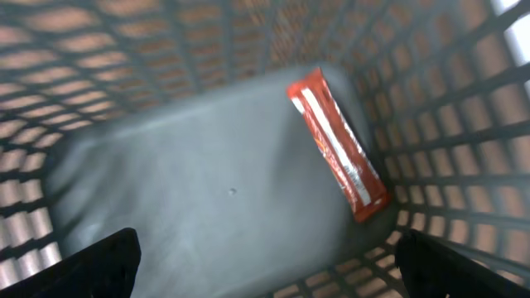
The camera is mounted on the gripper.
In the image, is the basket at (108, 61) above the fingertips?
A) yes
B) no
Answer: A
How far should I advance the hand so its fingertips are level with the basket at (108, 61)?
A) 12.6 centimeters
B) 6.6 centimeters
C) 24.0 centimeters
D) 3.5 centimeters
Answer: A
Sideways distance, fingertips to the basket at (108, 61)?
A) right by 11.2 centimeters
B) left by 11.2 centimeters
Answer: B
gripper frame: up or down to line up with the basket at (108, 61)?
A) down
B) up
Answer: B
